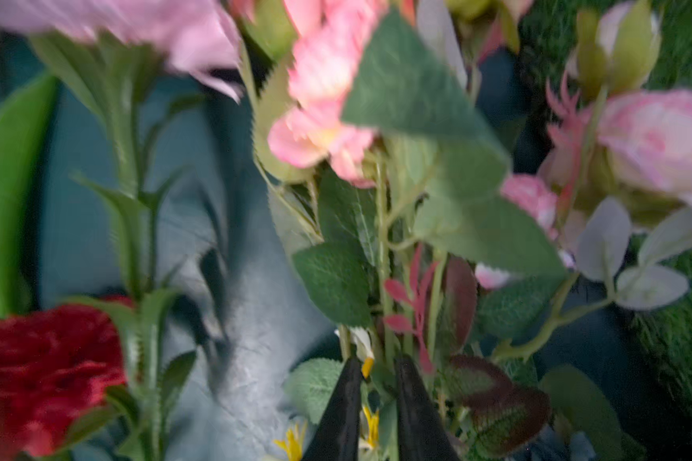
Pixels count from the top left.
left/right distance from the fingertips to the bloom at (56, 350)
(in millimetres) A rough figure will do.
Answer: 110 millimeters left
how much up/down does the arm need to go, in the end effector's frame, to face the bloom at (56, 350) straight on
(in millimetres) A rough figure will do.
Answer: 11 millimeters up
